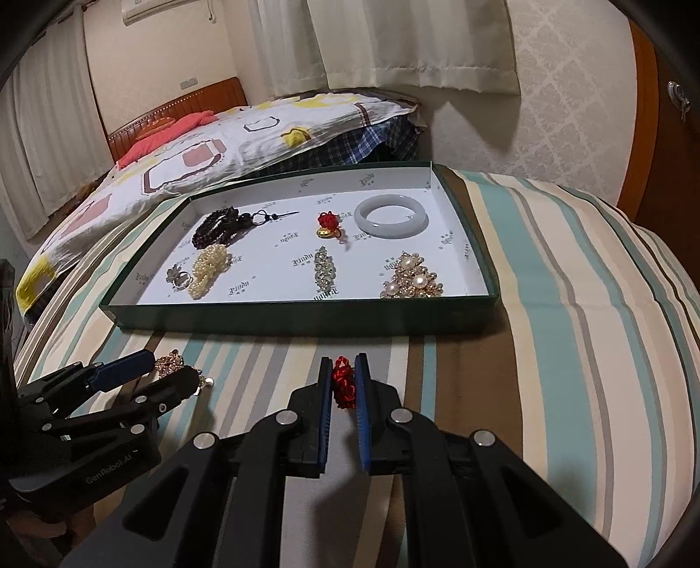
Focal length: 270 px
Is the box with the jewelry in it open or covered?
It is open, with the jewelry inside in plain view.
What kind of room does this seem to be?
It seems to be a bedroom, with a bed near the back wall.
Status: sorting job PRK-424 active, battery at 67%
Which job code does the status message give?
PRK-424
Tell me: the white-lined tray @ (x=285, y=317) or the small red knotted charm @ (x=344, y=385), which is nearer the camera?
The small red knotted charm
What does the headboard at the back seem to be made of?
Brown wood
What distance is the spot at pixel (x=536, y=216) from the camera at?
22.8 cm
